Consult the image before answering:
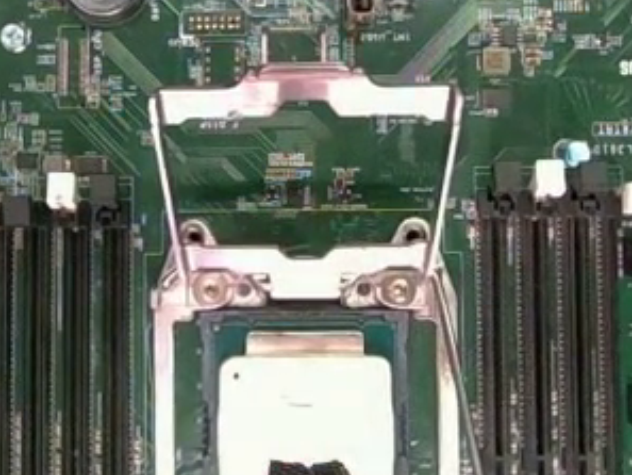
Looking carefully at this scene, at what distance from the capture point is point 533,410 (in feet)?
0.709

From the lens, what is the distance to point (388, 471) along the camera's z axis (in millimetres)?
211

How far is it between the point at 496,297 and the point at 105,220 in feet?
0.324

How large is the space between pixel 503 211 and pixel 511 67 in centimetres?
3.7

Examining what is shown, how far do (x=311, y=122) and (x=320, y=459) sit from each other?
0.082m

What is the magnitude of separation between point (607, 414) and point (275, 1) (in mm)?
131

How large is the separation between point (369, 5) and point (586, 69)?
0.192 feet

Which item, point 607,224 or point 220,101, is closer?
point 220,101

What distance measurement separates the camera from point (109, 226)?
0.684ft

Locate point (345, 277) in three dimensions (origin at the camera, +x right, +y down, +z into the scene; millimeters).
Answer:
(7, 9, 211)

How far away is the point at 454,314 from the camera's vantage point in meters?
0.216

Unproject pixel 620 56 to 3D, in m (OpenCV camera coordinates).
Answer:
(0.077, -0.046, 0.215)

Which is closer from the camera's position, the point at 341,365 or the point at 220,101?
the point at 220,101

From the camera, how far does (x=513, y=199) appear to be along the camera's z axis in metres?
0.209

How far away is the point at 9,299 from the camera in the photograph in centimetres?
21.1

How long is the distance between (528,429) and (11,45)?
162mm

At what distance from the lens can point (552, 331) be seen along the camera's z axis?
215 millimetres

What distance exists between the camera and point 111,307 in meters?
0.211

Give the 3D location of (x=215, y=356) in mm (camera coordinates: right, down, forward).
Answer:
(-25, 29, 210)

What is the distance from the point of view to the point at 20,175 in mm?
212

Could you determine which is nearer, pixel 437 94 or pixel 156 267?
pixel 437 94
